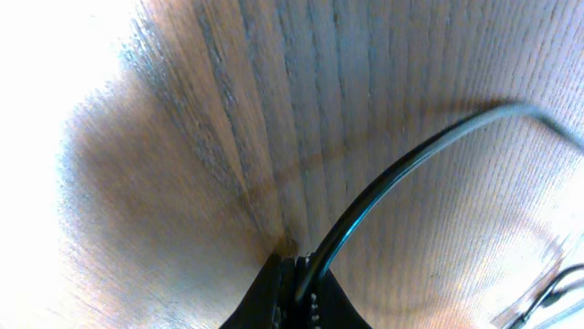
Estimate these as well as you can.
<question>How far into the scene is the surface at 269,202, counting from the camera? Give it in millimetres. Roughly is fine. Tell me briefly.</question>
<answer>Depth: 82 mm.</answer>
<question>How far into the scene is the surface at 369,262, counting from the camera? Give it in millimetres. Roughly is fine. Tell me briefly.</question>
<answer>Depth: 119 mm.</answer>
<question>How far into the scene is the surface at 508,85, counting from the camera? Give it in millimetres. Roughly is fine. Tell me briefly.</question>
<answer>Depth: 98 mm.</answer>
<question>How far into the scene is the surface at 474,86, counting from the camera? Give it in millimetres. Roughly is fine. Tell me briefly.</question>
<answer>Depth: 91 mm.</answer>
